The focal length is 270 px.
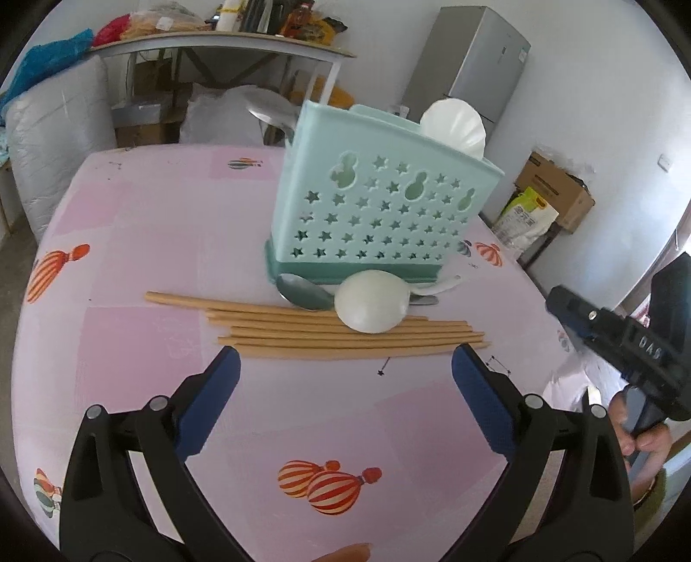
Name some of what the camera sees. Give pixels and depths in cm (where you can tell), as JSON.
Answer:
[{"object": "white ladle", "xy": [374, 307], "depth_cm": 19.0}, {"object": "white spoon", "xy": [454, 126], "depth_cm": 17.5}, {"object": "cardboard box", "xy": [557, 190], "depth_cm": 111.1}, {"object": "cluttered side table", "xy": [225, 43]}, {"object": "grey fridge", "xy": [480, 65], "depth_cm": 124.3}, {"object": "metal spoon", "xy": [305, 292], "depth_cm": 19.2}]

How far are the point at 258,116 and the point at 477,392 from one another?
19.9cm

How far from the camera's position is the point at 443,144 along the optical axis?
15.7 centimetres

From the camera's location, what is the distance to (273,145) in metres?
1.374

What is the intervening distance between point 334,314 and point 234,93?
140.3 centimetres

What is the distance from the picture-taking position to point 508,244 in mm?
1249

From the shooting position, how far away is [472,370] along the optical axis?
0.088m

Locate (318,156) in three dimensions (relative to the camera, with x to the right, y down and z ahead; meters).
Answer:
(-0.016, -0.068, 0.142)

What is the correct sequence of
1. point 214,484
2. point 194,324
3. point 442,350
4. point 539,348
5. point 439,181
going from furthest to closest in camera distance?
1. point 539,348
2. point 442,350
3. point 439,181
4. point 194,324
5. point 214,484

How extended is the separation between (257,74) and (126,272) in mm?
1787

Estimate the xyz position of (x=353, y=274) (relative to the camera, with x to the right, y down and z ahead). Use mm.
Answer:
(6, -1, 212)

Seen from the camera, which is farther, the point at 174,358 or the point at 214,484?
the point at 174,358

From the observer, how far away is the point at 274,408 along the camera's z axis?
0.137m

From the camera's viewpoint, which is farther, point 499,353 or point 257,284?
point 499,353

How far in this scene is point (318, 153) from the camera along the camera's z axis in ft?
0.461

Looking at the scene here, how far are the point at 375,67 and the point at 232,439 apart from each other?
7.689ft

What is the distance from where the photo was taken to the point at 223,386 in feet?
0.286

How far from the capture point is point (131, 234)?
0.595 feet
